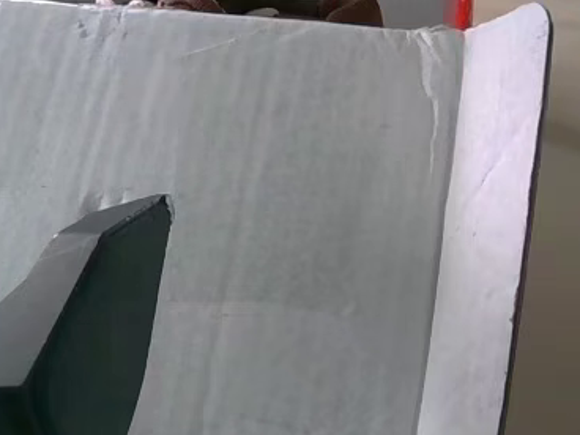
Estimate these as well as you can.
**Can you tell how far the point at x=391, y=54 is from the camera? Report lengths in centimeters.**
10.0 cm

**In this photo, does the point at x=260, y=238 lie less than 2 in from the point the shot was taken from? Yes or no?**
no

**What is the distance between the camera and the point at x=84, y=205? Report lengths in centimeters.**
10.1 cm

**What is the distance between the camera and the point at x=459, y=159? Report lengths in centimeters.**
9.2 cm

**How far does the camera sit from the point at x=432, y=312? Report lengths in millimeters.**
90 mm

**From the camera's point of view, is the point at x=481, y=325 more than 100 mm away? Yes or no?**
no

